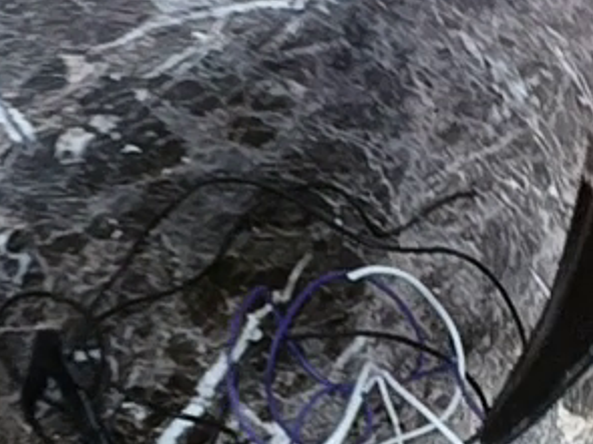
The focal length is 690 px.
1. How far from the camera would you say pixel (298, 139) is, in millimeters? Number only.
275
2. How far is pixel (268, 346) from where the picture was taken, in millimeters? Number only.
239
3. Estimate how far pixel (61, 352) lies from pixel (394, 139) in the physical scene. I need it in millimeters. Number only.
158
